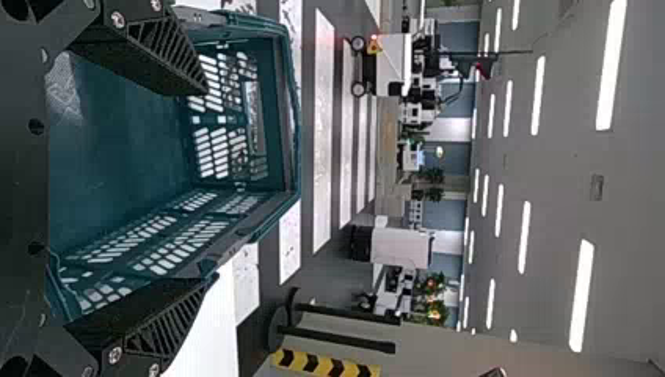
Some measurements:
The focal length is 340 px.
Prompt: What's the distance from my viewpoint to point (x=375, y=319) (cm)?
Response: Point (x=375, y=319) sits about 265.6 centimetres away.

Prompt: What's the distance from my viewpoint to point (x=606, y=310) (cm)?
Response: Point (x=606, y=310) sits about 309.0 centimetres away.

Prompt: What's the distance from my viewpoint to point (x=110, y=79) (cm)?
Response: Point (x=110, y=79) sits about 33.8 centimetres away.

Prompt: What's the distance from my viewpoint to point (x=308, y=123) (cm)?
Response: Point (x=308, y=123) sits about 293.4 centimetres away.

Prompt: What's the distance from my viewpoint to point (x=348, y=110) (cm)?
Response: Point (x=348, y=110) sits about 424.0 centimetres away.

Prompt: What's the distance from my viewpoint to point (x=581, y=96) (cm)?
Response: Point (x=581, y=96) sits about 395.8 centimetres away.

